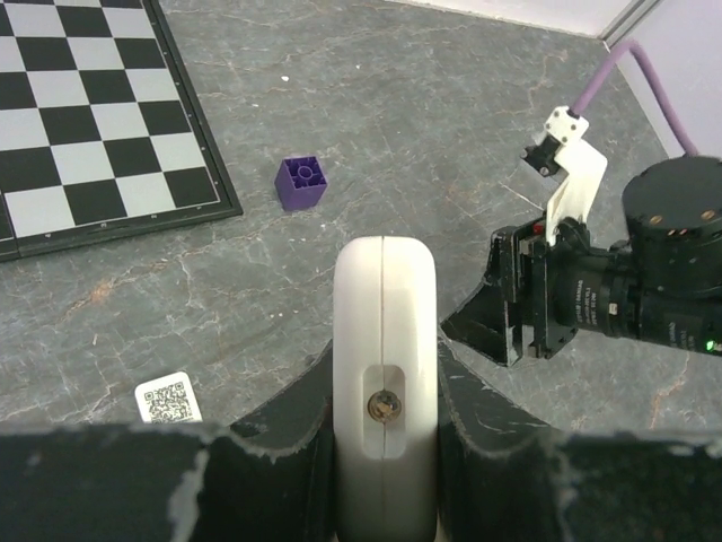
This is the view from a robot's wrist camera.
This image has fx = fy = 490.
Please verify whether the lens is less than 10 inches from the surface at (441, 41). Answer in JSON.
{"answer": false}
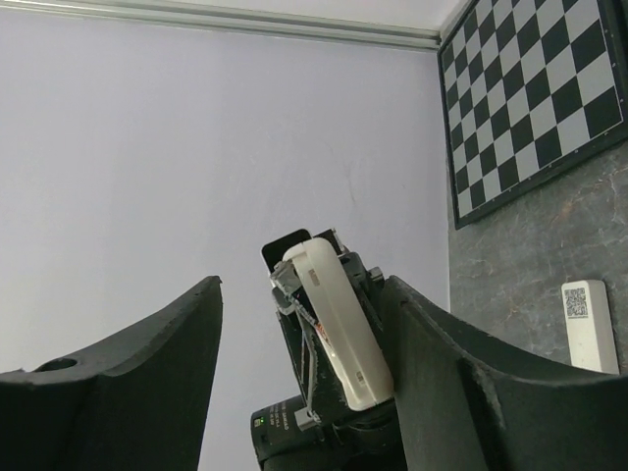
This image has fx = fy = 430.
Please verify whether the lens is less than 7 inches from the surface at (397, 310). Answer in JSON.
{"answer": true}
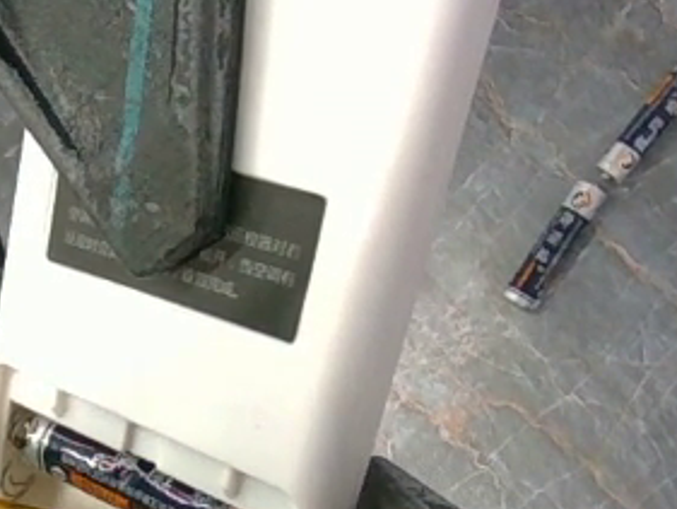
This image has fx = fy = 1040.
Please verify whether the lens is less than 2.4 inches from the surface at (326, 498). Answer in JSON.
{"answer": false}
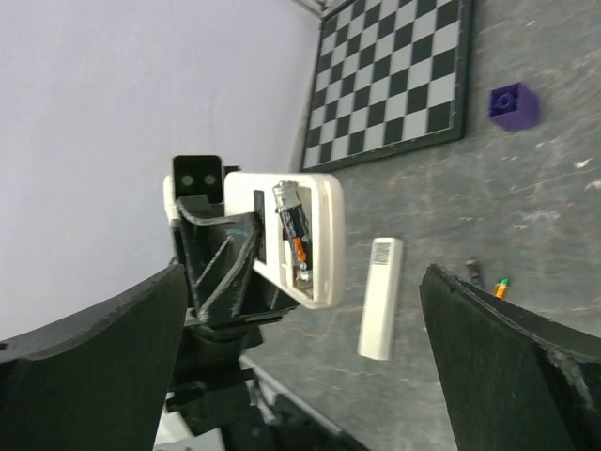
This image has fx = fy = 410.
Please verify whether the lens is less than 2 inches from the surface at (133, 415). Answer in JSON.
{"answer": false}
